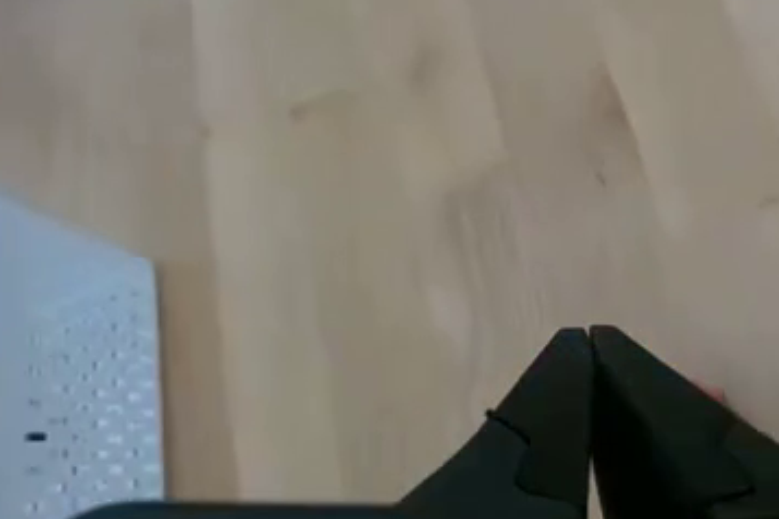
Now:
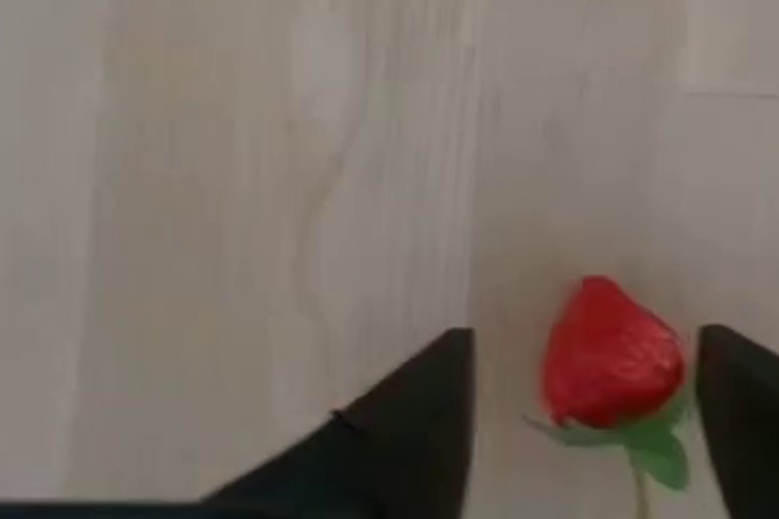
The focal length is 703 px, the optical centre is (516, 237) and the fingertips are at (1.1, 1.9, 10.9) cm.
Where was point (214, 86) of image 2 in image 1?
[388, 342]
